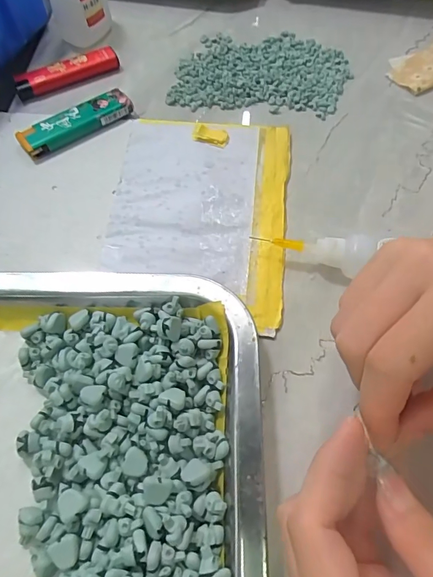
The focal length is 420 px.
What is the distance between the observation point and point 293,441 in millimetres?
207

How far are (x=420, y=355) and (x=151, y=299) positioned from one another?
13.5 centimetres

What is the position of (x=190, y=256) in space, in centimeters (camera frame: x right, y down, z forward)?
(-1.5, -1.9, 24.9)

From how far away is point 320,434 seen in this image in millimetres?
208

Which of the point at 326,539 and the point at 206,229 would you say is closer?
the point at 326,539

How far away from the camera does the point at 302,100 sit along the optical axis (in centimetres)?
30.7

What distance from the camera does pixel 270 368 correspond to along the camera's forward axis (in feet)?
0.730

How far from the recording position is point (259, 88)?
0.310m

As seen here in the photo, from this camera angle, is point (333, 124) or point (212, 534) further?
point (333, 124)

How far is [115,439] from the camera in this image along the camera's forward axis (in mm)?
189

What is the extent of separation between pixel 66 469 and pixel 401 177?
26.2 centimetres

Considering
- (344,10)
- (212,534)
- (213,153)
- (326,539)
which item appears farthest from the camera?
(344,10)

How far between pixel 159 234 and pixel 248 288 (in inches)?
2.52

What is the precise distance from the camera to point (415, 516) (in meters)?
0.152

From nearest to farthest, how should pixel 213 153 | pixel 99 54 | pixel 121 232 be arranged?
pixel 121 232, pixel 213 153, pixel 99 54

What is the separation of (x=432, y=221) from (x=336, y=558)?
0.207 meters

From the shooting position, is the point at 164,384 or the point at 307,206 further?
the point at 307,206

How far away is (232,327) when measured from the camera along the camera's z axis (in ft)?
0.703

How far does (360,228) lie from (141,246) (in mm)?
136

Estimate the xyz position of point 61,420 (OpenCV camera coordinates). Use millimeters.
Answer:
(-71, 60, 191)

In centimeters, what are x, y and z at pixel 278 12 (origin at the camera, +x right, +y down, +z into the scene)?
(5.4, -24.1, 36.6)

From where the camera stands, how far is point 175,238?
25.4 cm

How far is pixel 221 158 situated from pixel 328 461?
8.02 inches
